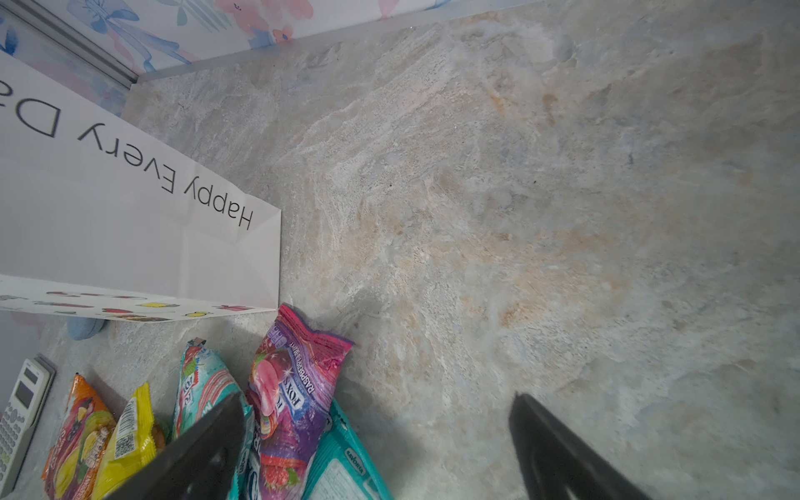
**Question:** Tell me whether the jaws would still fall short of the teal plastic packet at <343, 474> once pushed 3.7 centimeters along their axis.
[A] Yes
[B] No
**Answer:** A

**Question:** what's the forward distance to the teal snack at <206, 384> from the fingertips along the approach axis
[A] 21 centimeters
[B] 12 centimeters
**Answer:** B

**Question:** Looking at the image, how far left or right of the fingertips is the raspberry packet at <301, 355>?
[A] 7 centimeters right
[B] 7 centimeters left
**Answer:** B

**Question:** For the gripper to line up with the teal plastic packet at <343, 474>, what vertical move in the gripper frame is needed?
[A] 15 centimeters down
[B] 15 centimeters up
**Answer:** A

**Question:** In this wrist-cam shot, is the teal snack at <206, 384> on the left or the right side of the fingers?
[A] right
[B] left
**Answer:** B

**Question:** Determine the left-right offset of the teal plastic packet at <343, 474> from the fingertips.
[A] 3 centimeters right
[B] 3 centimeters left
**Answer:** B

